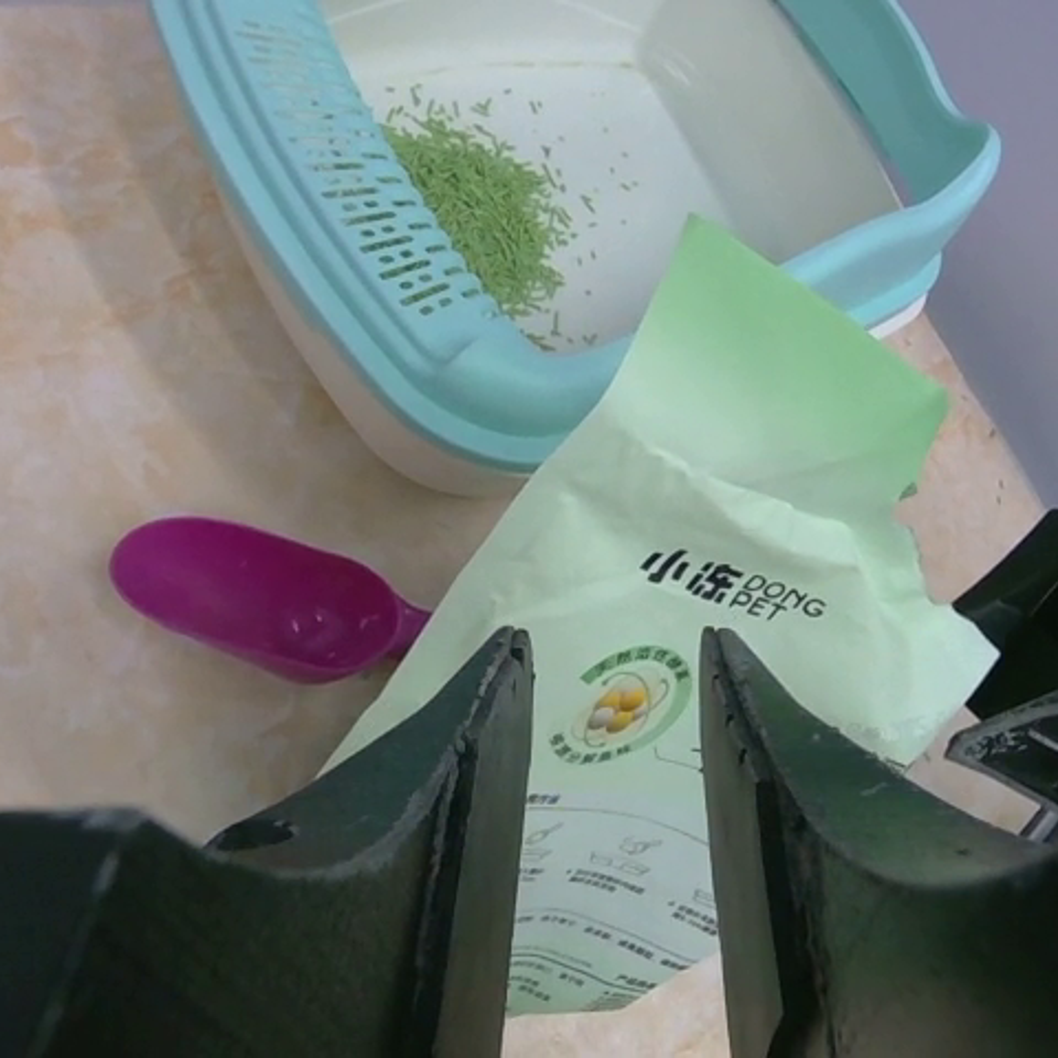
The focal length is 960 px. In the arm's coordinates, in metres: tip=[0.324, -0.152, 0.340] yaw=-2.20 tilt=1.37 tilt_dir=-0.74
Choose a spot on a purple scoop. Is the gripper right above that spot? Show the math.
Purple scoop: at (265, 596)
Spot straight below the gripper: (260, 878)
Gap right in the image ≈ -0.021 m
Gap up in the image ≈ 0.114 m
Image right, in the arm's axes = (cos(yaw), sin(yaw)) = (cos(-2.20), sin(-2.20)) = (-0.589, -0.808)
Image up, in the arm's axes = (-sin(yaw), cos(yaw)) = (0.808, -0.589)
Move = gap right × image right + gap up × image up = -0.021 × (-0.589, -0.808) + 0.114 × (0.808, -0.589) = (0.104, -0.050) m
Target = tip + move = (0.324, -0.152) + (0.104, -0.050) = (0.428, -0.202) m
Length of the move = √(0.104² + (-0.050)²) = 0.115 m
Lined up (within 0.02 m)? 0.115 ≥ 0.02, so no
